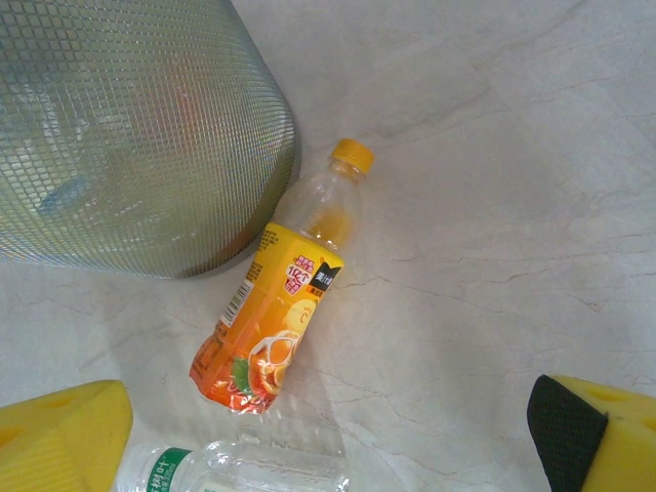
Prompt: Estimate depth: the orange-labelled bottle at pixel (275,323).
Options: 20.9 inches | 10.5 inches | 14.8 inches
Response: 10.5 inches

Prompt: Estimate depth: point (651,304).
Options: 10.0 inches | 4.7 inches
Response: 10.0 inches

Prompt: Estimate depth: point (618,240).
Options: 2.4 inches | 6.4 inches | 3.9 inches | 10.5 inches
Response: 10.5 inches

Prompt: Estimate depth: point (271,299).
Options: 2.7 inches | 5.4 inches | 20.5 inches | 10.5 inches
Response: 10.5 inches

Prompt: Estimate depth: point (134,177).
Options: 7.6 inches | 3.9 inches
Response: 7.6 inches

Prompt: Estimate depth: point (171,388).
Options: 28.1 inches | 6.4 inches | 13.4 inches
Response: 13.4 inches

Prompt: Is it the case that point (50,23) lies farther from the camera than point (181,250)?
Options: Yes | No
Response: No

